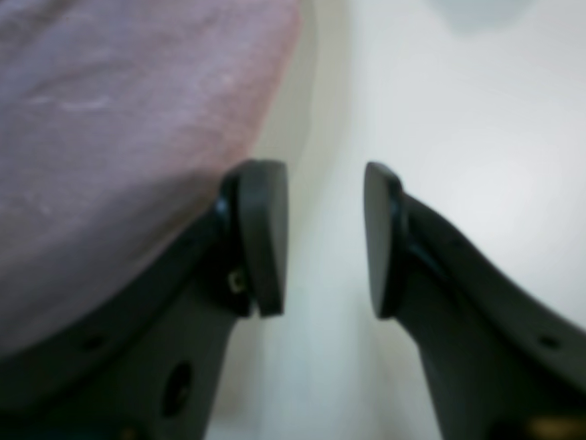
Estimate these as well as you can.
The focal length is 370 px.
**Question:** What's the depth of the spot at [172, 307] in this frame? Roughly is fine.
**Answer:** Its depth is about 3 in.

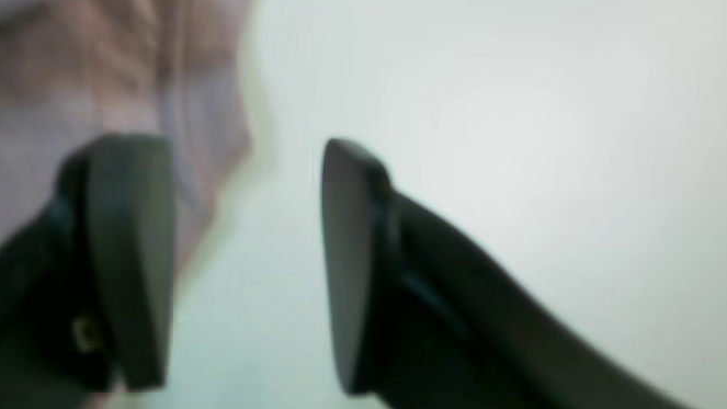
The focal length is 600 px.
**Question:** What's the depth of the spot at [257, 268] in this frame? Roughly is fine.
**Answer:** Its depth is about 7 in.

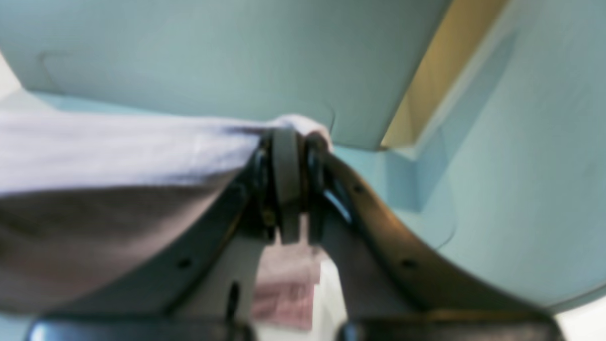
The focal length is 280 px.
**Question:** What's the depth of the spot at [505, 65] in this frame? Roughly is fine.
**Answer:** Its depth is about 14 in.

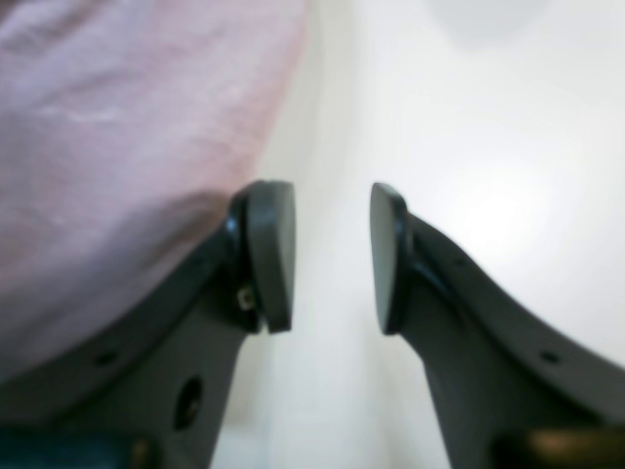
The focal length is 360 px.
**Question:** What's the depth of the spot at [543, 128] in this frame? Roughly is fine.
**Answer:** Its depth is about 8 in.

